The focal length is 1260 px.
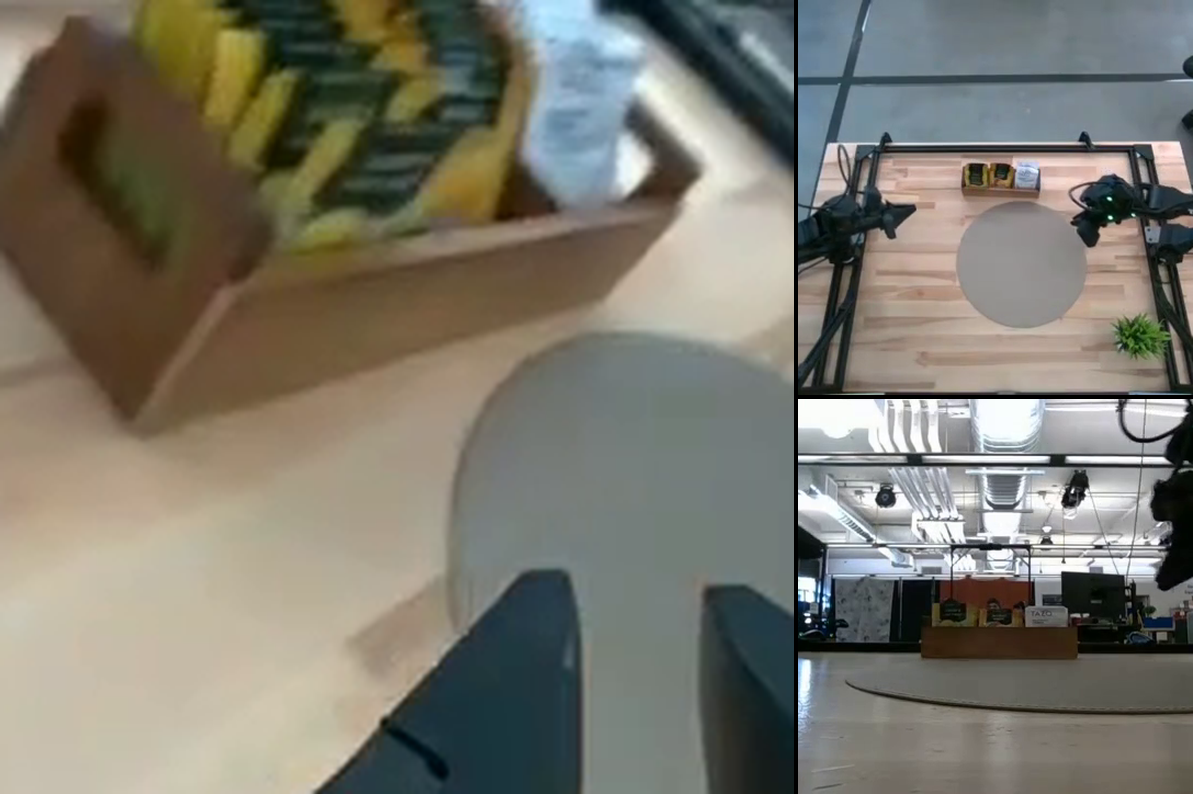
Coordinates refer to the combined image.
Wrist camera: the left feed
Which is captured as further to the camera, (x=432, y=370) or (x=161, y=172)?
(x=432, y=370)

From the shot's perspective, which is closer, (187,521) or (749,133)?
(187,521)

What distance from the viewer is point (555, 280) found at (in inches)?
14.84

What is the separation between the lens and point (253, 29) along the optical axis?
0.278 metres

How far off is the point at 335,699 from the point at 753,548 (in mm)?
164

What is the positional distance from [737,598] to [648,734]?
0.672ft

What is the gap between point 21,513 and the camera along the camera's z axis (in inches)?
9.71

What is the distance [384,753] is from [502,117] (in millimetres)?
304

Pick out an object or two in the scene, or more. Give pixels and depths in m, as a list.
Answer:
- brown wooden tray (121, 200): 0.278 m

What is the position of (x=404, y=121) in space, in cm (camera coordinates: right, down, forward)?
(0.3, -6.8, 31.6)

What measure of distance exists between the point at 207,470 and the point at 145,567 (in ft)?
0.102

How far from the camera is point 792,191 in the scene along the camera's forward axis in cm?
57.4

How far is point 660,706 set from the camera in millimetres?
302

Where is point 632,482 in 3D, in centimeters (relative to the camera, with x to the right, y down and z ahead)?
(6.9, 2.5, 35.7)

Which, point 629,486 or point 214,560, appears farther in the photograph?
point 629,486

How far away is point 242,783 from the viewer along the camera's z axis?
0.232m

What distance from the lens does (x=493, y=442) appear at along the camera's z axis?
1.096 feet

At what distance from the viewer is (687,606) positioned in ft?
1.091
